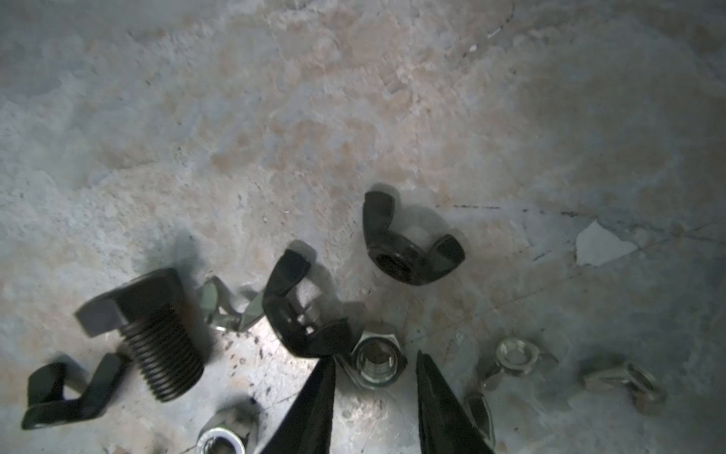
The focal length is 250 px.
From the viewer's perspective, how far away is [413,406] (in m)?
0.10

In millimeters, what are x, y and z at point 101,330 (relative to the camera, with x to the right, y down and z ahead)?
(-81, 30, 78)

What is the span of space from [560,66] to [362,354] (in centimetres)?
11.9

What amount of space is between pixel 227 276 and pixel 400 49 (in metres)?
0.10

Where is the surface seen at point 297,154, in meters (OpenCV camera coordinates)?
(-0.025, -0.024, 0.094)

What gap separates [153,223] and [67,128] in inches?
1.82

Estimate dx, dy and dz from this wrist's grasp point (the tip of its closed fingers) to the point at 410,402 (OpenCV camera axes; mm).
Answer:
(17, 13, 3)

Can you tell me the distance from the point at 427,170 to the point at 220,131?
0.08m

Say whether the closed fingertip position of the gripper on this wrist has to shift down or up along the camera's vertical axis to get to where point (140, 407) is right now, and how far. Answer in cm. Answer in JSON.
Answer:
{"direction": "down", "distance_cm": 1.8}

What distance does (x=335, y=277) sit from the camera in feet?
0.32

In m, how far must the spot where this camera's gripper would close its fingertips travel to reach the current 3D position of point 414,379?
0.02

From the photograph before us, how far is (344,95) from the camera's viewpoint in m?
0.09

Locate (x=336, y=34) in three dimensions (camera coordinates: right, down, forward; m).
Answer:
(-0.011, -0.064, 0.092)

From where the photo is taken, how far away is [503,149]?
0.302 ft

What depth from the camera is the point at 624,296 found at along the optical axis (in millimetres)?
94

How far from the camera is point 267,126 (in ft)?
0.31

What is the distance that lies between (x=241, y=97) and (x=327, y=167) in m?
0.04

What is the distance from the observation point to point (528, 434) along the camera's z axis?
98 mm

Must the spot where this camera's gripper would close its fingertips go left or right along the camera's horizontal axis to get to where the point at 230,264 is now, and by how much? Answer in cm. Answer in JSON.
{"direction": "left", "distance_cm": 5.2}

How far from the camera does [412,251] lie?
0.08 m

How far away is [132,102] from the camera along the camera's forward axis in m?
0.10
